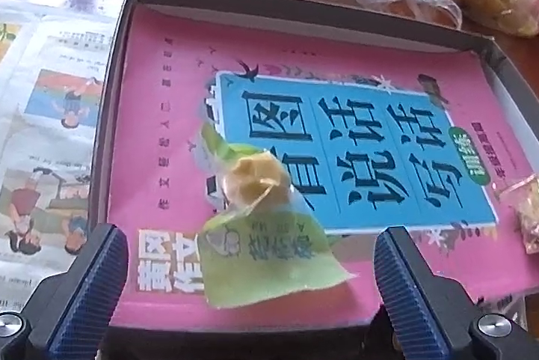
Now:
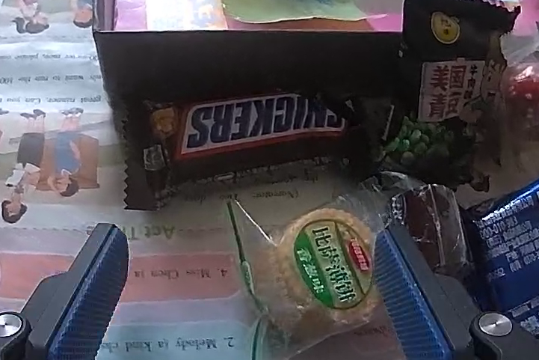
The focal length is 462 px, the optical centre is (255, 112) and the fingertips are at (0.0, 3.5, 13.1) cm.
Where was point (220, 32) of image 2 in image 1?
[201, 332]
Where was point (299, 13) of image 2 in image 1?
[278, 282]
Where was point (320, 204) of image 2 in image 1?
out of view
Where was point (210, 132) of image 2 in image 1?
out of view
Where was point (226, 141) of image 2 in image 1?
out of view
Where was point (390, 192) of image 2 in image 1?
out of view
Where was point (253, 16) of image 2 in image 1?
[233, 297]
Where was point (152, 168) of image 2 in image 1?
out of view
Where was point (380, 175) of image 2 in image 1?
out of view
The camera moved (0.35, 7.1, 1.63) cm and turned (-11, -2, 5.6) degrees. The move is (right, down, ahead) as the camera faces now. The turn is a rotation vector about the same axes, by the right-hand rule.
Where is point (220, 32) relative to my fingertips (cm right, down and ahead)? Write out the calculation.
Same point in image 1: (201, 332)
Lens distortion: too large to triangulate
Estimated depth ≈ 13.9 cm
Right of the camera = (x − centre x) × depth / focal length = (220 − 255) × 13.9 / 462 = -1.1 cm
Down from the camera = (y − centre y) × depth / focal length = (32 − 112) × 13.9 / 462 = -2.4 cm
From the fingertips = (right, down, depth) − fingertips = (-1.1, -2.4, 13.9) − (0.0, 3.5, 13.1) = (-1.1, -5.9, 0.8) cm
If I closed now, would that point be between the fingertips? no
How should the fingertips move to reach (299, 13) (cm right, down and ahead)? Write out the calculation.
Same point in image 1: (278, 282)
Lens distortion: small
Corrected for the turn = (278, 282) rotated by (11, 2, -5.6) degrees = (304, 184)
Parallax in y = 184 − 13 = 171 px
Pixels from centre = 184 − 112 = 72 px
Depth = (focal length × move down − pixels from centre × move ahead) / parallax = (462 × 7.1 − 72 × 1.63) / 171 = (3280.2 − 117.36) / 171 = 3162.84 / 171 = 18.5 cm
Right of the camera = (x − centre x) × depth / focal length = (299 − 255) × 18.5 / 462 = 1.8 cm
Down from the camera = (y − centre y) × depth / focal length = (13 − 112) × 18.5 / 462 = -4.0 cm
From the fingertips = (right, down, depth) − fingertips = (1.8, -4.0, 18.5) − (0.0, 3.5, 13.1) = (1.8, -7.5, 5.4) cm
If I closed now, would that point be between the fingertips? no
